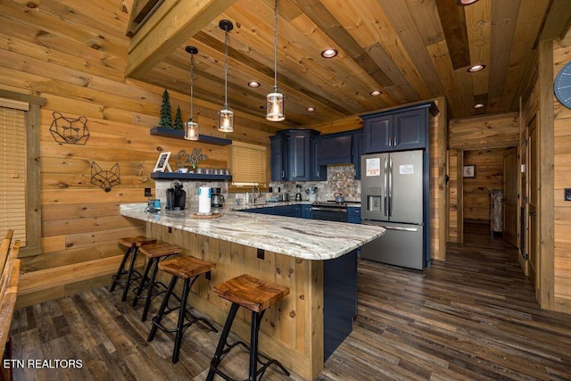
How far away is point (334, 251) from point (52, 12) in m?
3.65

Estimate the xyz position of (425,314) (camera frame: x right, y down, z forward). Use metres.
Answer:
(1.33, 1.18, 2.38)

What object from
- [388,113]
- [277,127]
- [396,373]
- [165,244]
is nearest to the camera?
[396,373]

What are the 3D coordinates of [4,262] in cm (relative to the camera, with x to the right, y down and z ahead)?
(-132, 34, 117)

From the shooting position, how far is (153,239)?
2920 mm

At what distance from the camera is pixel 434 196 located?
4.14 m

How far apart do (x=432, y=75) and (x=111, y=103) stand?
4.09 meters

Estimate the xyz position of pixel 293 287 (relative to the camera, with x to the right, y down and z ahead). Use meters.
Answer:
(0.06, 0.65, 1.66)

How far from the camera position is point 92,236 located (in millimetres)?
2953

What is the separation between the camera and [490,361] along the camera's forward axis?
5.75ft

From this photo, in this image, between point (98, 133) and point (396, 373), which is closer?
point (396, 373)

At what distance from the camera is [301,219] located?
239 centimetres

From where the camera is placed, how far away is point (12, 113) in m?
2.42

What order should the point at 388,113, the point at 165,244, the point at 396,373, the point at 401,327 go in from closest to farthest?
1. the point at 396,373
2. the point at 401,327
3. the point at 165,244
4. the point at 388,113

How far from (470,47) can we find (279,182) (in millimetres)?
3865

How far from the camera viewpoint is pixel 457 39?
248cm

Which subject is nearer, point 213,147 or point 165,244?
point 165,244

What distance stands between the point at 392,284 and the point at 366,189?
1485 mm

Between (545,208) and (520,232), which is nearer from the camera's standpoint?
(545,208)

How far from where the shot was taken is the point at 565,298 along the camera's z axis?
2377 mm

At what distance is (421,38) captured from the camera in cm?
247

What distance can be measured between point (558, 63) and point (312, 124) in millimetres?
3928

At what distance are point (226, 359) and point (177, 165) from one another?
2.80m
